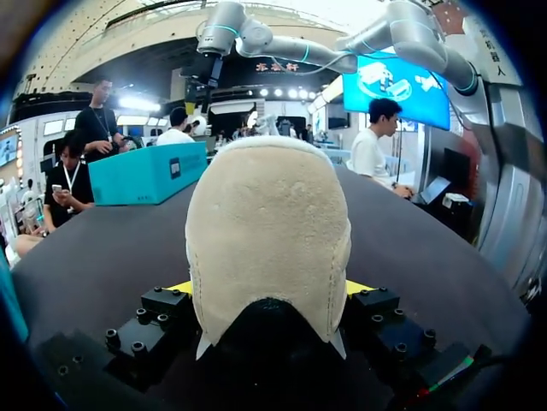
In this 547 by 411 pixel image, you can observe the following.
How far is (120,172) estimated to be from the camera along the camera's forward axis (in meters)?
0.34

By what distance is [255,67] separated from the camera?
4476mm

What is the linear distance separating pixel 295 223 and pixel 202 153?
0.67m

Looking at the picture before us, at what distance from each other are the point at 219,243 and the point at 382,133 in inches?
52.38

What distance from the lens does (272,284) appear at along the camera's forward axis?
6.0cm

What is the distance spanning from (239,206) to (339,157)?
227.0 centimetres

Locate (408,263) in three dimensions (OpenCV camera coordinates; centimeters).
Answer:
(17.1, 6.7, 17.2)

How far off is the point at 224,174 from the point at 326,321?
0.229 feet

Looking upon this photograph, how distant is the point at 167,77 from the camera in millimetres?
4282

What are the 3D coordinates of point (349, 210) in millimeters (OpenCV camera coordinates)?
(156, 1, 337)

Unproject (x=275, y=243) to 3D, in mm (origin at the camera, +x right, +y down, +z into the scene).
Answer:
(1, 12, 61)

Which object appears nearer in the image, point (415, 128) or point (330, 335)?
point (330, 335)

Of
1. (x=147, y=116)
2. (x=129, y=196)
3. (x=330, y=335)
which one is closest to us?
(x=330, y=335)

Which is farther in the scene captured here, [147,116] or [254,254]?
[147,116]

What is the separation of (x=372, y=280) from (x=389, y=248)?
78mm

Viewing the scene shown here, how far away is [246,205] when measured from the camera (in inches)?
2.47

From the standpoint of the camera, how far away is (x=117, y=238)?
22.2 cm

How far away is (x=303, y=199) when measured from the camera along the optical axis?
0.206ft

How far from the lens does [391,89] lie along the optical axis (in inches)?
39.76

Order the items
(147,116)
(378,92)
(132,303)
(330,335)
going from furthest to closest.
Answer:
(147,116), (378,92), (132,303), (330,335)

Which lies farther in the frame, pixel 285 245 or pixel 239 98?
pixel 239 98

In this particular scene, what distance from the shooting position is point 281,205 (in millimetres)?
62

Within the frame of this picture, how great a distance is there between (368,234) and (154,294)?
0.892 ft
